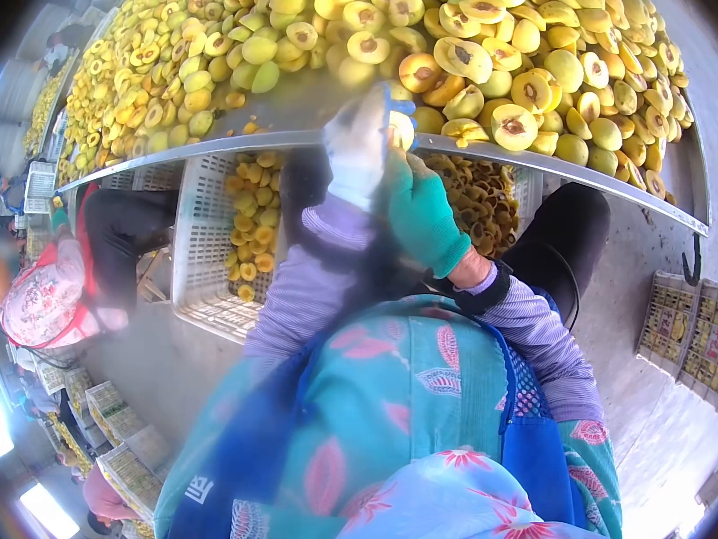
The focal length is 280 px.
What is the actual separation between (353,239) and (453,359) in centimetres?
14.6

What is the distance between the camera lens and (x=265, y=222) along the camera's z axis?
0.786 m

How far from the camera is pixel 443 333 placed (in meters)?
0.244

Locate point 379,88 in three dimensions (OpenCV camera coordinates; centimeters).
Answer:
(1.8, -16.4, 21.0)

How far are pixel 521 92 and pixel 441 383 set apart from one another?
1.191 ft

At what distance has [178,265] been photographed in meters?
0.647

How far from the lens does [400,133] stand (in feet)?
0.829

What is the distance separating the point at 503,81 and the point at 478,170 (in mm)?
311

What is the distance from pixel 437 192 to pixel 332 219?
10.2cm

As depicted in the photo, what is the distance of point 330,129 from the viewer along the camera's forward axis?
232mm

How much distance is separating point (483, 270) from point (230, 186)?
2.494 ft

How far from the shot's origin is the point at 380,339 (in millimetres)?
239

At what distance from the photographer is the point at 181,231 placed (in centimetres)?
64.4

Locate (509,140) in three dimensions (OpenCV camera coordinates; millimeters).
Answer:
(179, -156, 269)

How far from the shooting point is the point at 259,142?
15.41 inches

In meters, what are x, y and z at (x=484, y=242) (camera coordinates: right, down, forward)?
(0.256, -0.056, 0.519)

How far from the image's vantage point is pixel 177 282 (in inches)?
25.57
